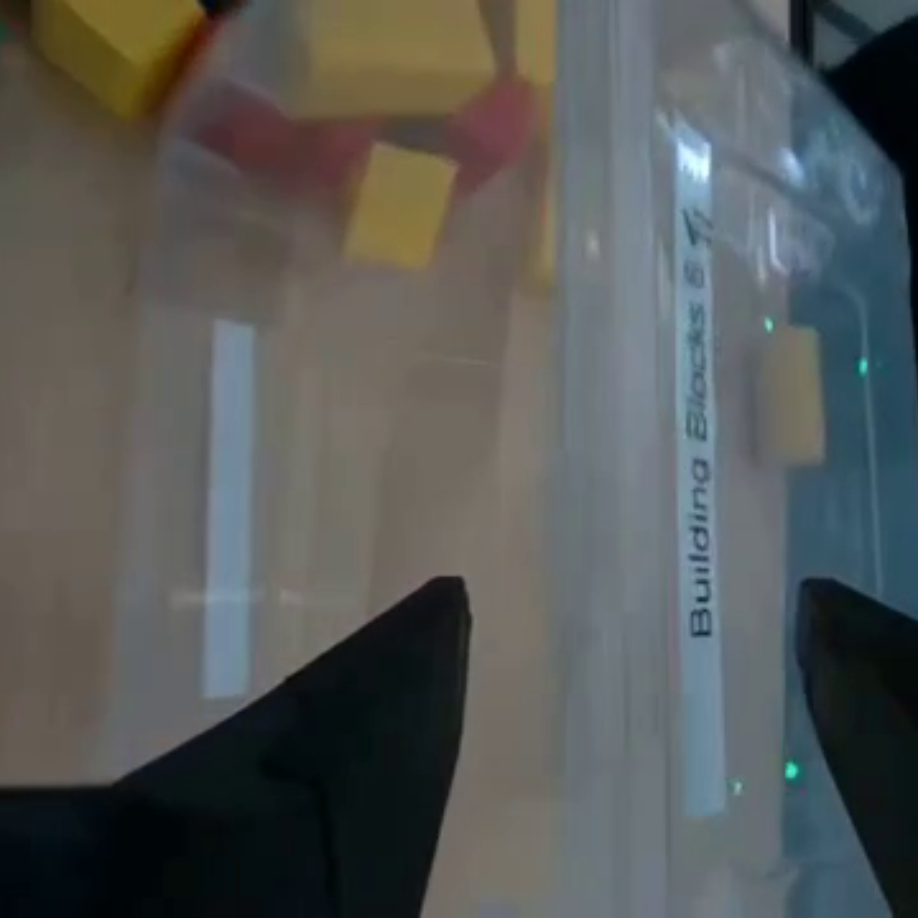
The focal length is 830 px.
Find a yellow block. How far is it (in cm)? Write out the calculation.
Location: (404, 189)
Edge pixels: (386, 265), (414, 151)
Span in pixels = sqrt((414 - 386)^2 + (265 - 151)^2) = 117 px
Actual span ≈ 4.1 cm
Depth = focal length * actual span / span in pixels = 830 * 4.1 / 117 = 29.1 cm
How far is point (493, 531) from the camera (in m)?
0.309
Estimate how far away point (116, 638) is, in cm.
23.2
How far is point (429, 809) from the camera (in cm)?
8.9
